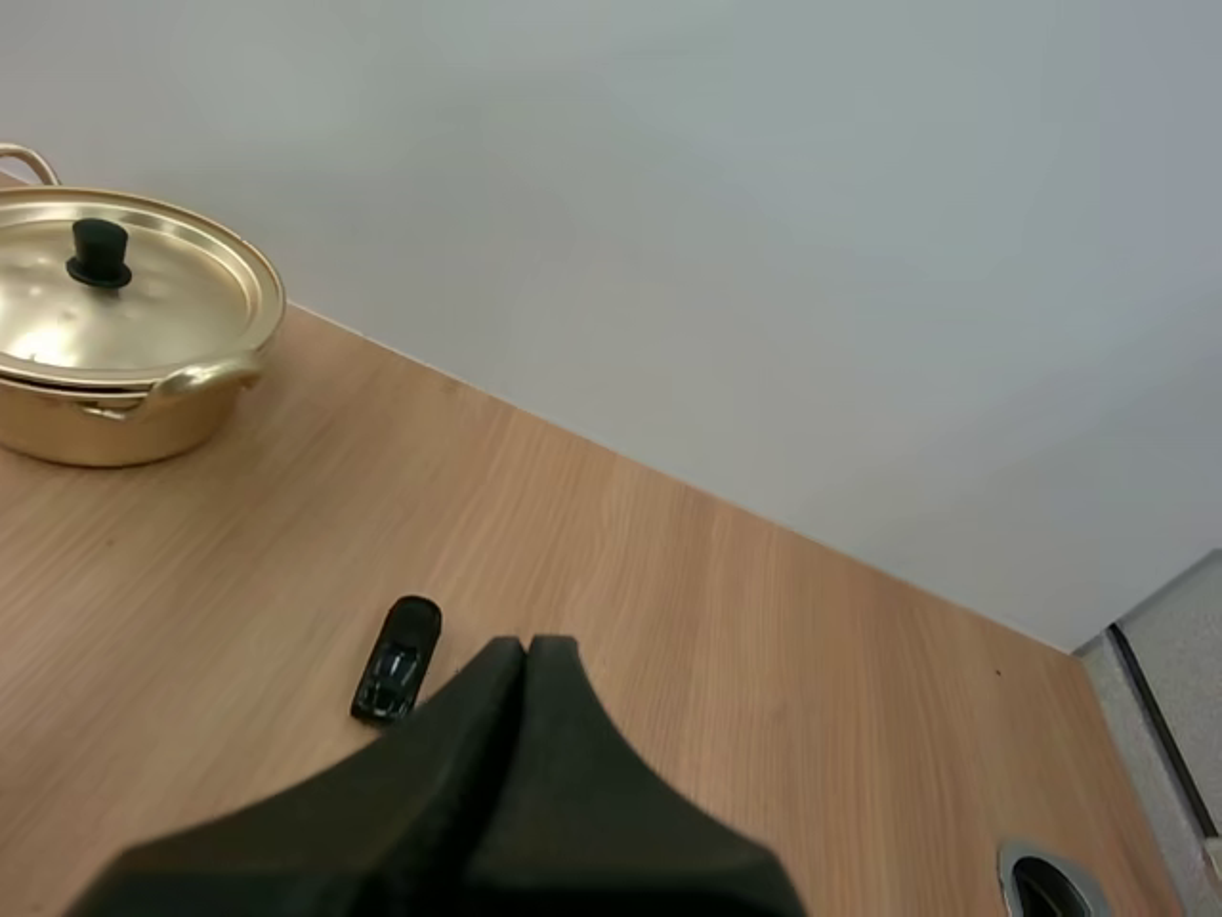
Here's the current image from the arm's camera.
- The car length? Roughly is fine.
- approx. 65 millimetres
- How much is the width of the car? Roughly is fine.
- approx. 27 millimetres
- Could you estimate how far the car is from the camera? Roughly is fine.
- approx. 352 millimetres
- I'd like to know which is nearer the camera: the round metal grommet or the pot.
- the pot
